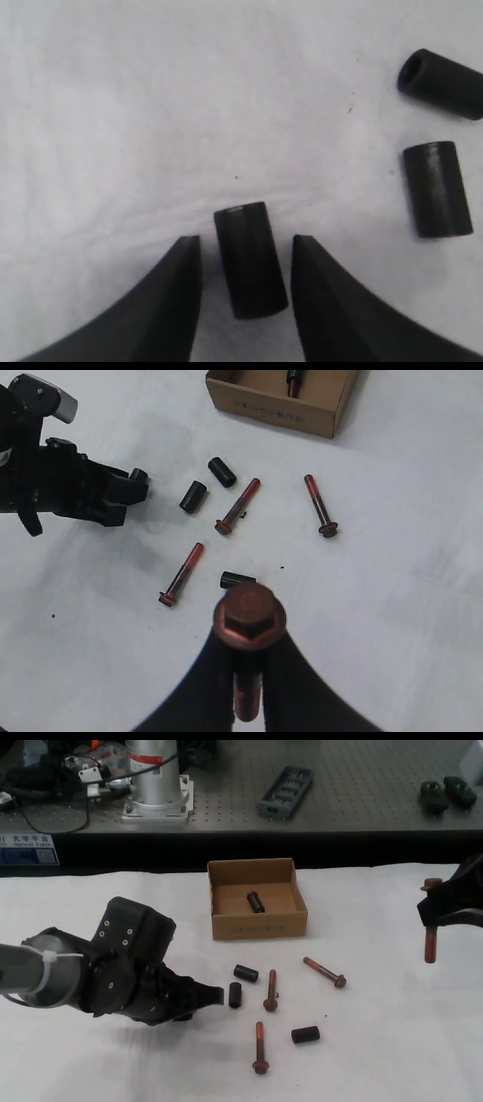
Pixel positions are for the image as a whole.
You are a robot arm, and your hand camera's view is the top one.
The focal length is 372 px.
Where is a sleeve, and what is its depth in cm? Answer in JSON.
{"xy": [250, 271], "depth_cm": 10.8}
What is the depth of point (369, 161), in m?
0.13
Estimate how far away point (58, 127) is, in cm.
11.4
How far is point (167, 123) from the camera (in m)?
0.12
